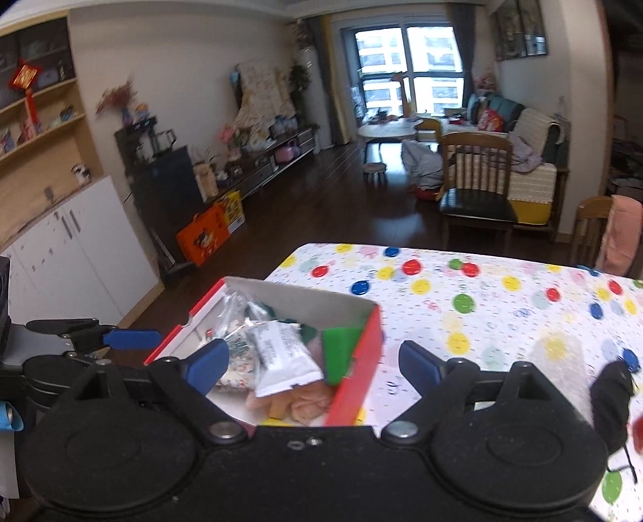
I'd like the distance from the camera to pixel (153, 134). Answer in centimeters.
193.1
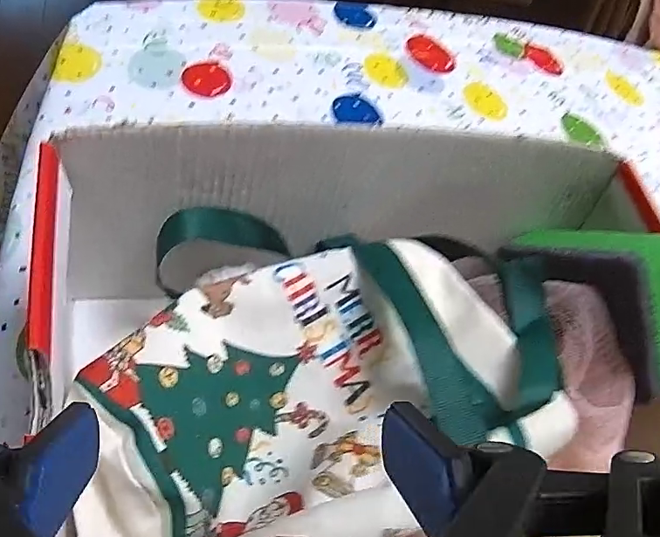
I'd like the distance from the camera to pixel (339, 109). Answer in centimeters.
44.2
